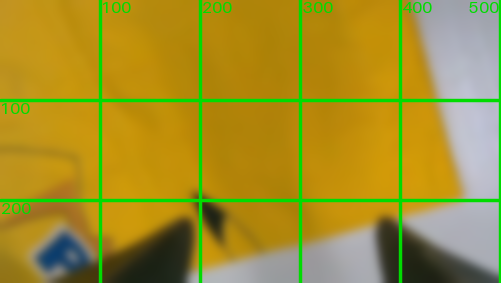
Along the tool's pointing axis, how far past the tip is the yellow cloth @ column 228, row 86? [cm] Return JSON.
{"estimate_cm": 16}
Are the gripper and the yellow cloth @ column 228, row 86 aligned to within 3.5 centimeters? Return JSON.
{"estimate": false}
